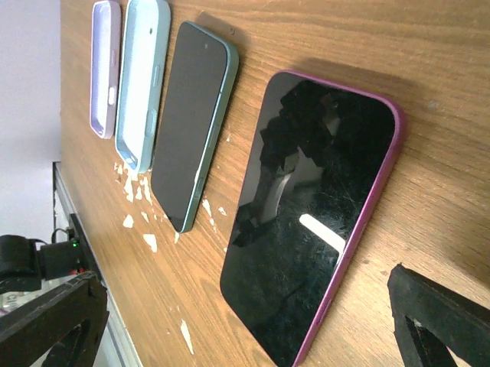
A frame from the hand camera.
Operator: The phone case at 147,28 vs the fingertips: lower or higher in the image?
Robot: higher
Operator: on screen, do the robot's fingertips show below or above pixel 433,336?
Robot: above
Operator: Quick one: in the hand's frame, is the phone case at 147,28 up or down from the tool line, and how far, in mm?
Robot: up by 80
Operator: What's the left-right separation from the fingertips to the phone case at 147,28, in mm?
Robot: left by 88
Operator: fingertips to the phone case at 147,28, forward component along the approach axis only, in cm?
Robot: 22.6
